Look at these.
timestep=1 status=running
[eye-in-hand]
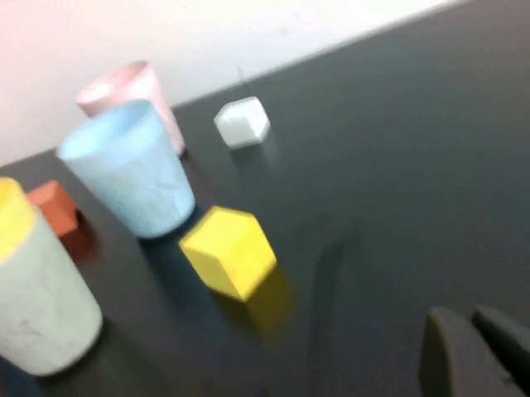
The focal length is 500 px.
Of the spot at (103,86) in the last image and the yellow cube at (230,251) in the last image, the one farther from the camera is the spot at (103,86) in the last image.
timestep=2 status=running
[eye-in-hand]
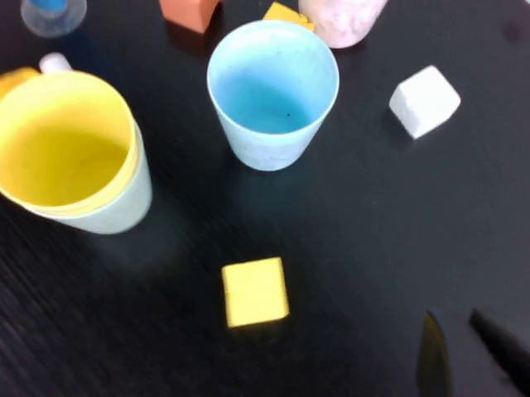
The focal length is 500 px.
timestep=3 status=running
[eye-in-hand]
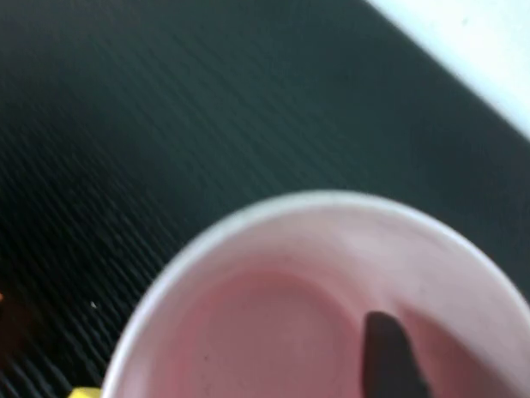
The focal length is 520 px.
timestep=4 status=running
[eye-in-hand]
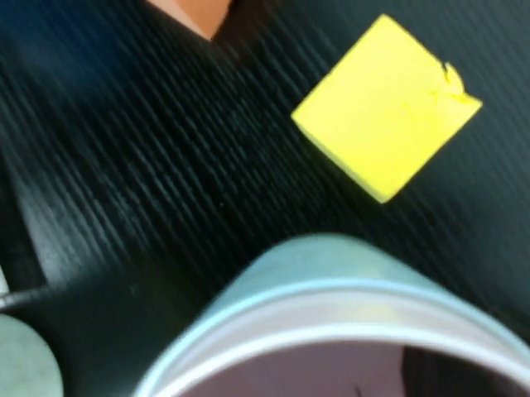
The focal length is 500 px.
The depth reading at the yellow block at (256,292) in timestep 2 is 13.1 in.
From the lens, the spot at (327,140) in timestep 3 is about 8.4 in away.
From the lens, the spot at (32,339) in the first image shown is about 10.2 in away.
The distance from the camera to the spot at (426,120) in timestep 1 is 13.0 in.
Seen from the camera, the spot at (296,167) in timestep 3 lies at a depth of 8.1 in.
